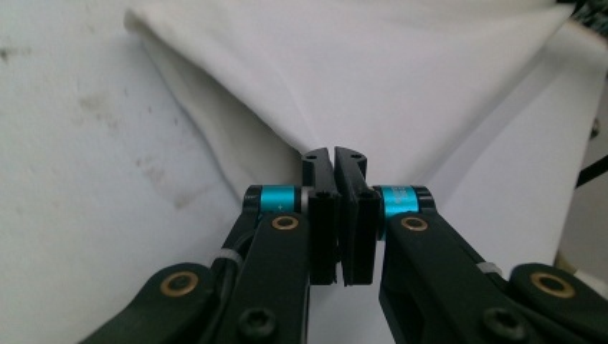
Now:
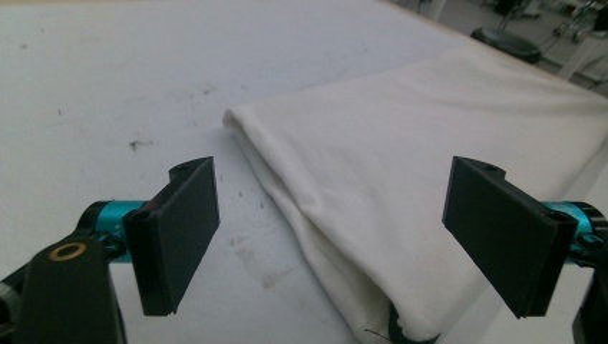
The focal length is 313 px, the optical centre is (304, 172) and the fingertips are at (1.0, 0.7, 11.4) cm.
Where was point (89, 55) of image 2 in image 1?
out of view
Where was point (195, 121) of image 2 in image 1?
[91, 24]
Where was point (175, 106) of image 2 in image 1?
[63, 8]
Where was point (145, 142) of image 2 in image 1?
[20, 51]
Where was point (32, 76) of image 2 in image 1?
out of view
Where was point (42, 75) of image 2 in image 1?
out of view
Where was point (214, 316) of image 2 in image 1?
[116, 240]
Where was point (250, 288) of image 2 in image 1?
[159, 210]
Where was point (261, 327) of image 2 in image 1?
[172, 247]
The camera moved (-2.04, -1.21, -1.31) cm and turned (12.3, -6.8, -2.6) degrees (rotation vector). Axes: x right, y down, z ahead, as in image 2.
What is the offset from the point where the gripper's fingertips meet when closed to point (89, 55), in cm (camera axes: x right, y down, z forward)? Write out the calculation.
In image 1: out of view, so can't triangulate
Depth by eye ≈ 25.4 cm
Right of the camera ≈ -17.7 cm
Down from the camera ≈ -9.6 cm
Offset = (right, down, depth) − fingertips = (-17.7, -9.6, 25.4) − (1.0, 0.7, 11.4) = (-18.7, -10.3, 14.0) cm
Would the fingertips close on that exact spot? no
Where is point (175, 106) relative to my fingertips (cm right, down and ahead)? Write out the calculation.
In image 1: (63, 8)
Lens distortion: small
Without the rotation = (63, 8) rotated by (-12.3, 6.8, 2.6) degrees = (138, 86)
Disparity in x = 138 − 175 = -37 px
Pixels from centre = 138 − 304 = -166 px
Depth = (focal length × move right − pixels from centre × move ahead) ÷ disparity = (313 × (-2.04) − (-166) × (-1.31)) ÷ (-37) = (-638.52 − 217.46) ÷ (-37) = -855.98 ÷ (-37) = 23.1 cm
Right of the camera = (x − centre x) × depth ÷ focal length = (175 − 304) × 23.1 ÷ 313 = -9.5 cm
Down from the camera = (y − centre y) × depth ÷ focal length = (106 − 172) × 23.1 ÷ 313 = -4.9 cm
Offset = (right, down, depth) − fingertips = (-9.5, -4.9, 23.1) − (1.0, 0.7, 11.4) = (-10.5, -5.6, 11.7) cm
Would the fingertips close on that exact spot? no
